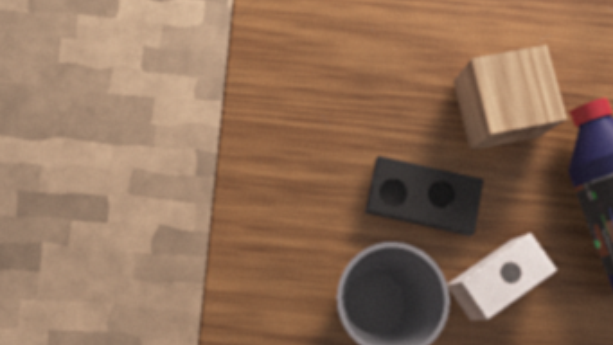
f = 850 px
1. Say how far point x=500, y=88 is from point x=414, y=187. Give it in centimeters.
10
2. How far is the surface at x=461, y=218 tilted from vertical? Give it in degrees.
90
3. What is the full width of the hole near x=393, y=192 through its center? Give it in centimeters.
2
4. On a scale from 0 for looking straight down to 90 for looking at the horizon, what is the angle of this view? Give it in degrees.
11
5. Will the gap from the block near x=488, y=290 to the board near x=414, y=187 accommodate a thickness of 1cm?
Yes.
